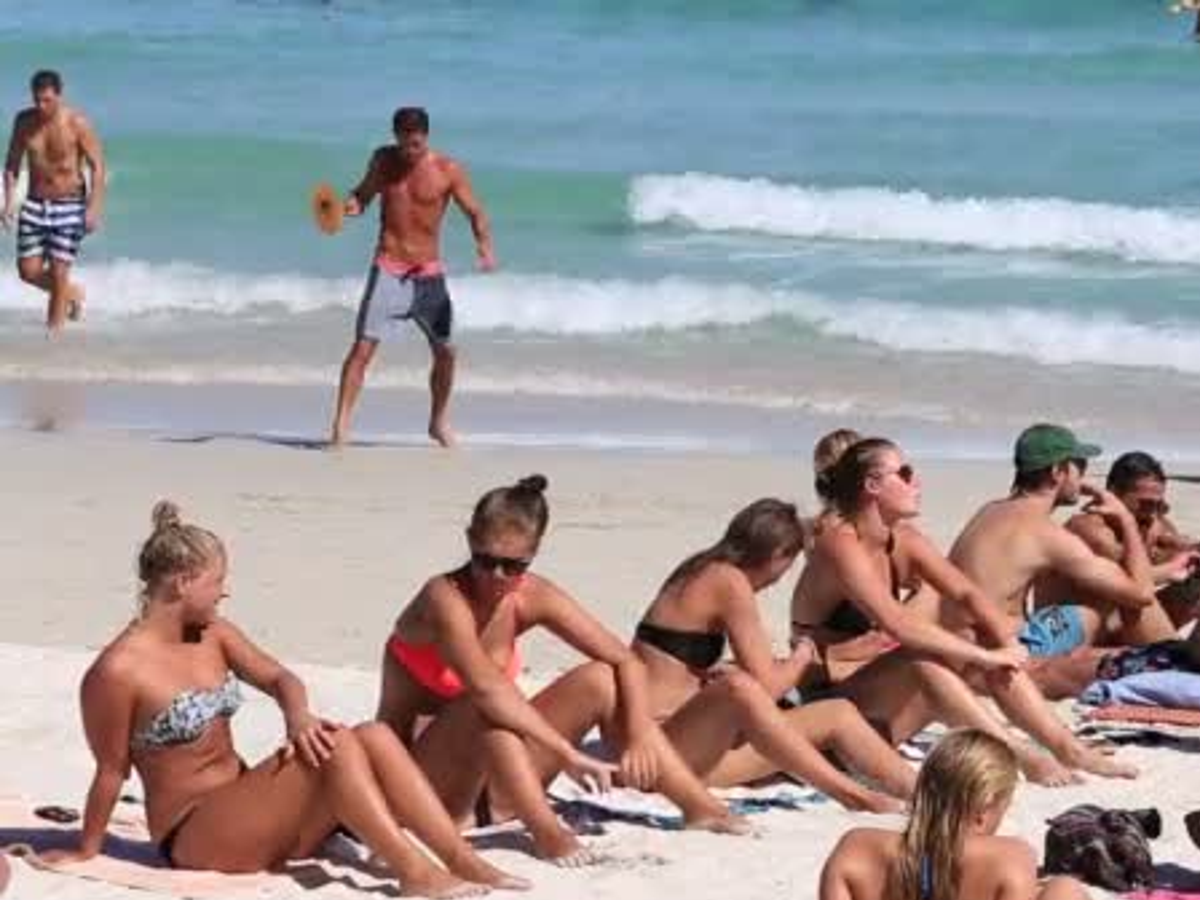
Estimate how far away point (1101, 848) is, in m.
14.133
